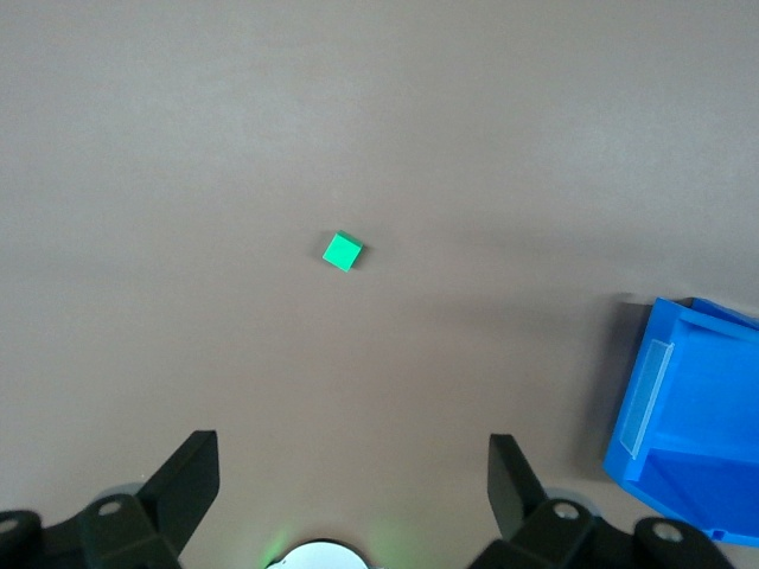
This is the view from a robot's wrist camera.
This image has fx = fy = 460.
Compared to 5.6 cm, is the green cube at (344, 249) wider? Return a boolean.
false
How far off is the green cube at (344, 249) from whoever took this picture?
0.559 m.
